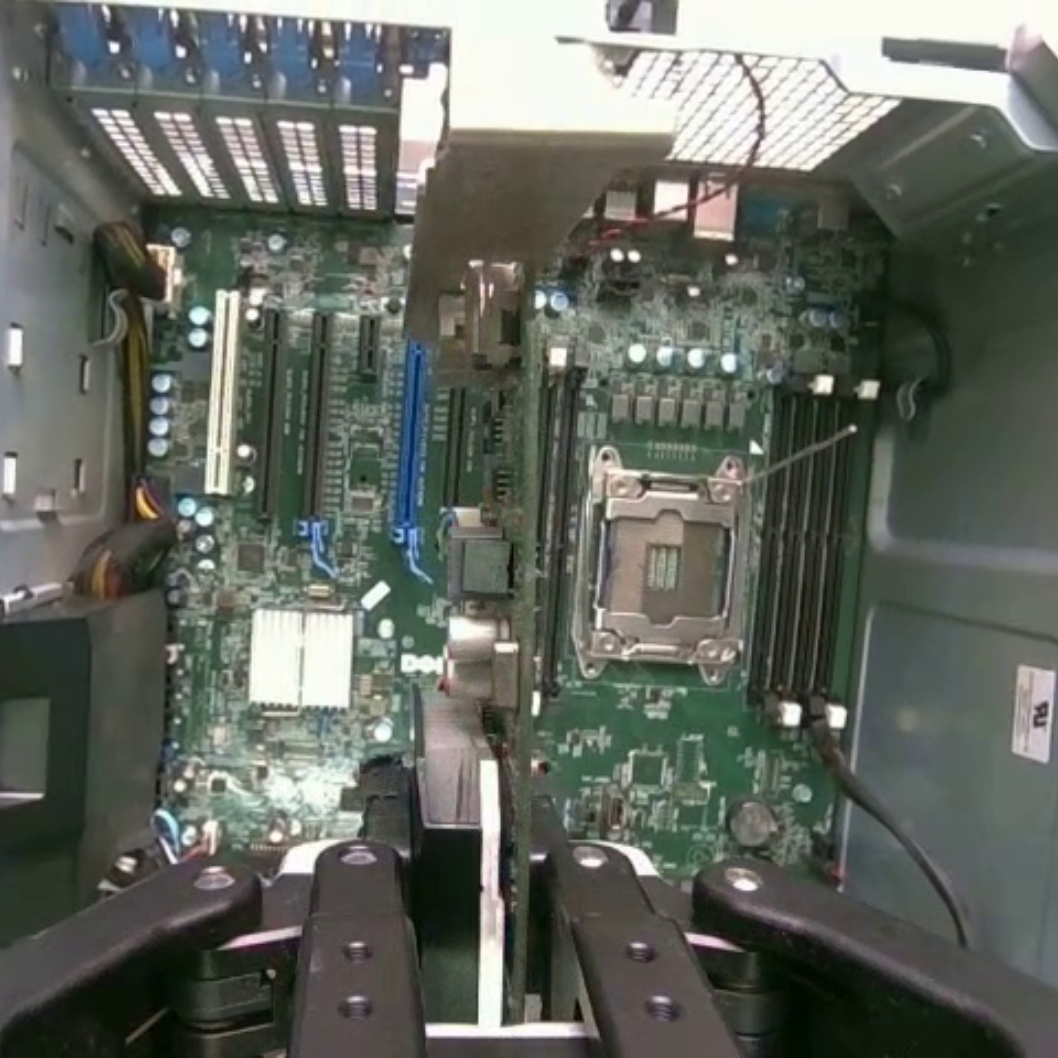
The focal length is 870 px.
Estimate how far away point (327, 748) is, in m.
0.39
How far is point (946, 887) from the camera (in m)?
0.31
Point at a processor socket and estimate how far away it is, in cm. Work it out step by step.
Pixel: (660, 585)
Endpoints: (656, 661), (666, 474)
Size in the image = √((666 − 656)² + (661 − 474)²) = 187 px
Physical size ≈ 8.3 cm
Depth = focal length × physical size ÷ size in the image = 870 × 8.3 ÷ 187 = 38.6 cm
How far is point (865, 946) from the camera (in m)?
0.09
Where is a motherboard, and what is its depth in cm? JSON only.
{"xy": [331, 457], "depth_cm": 38.1}
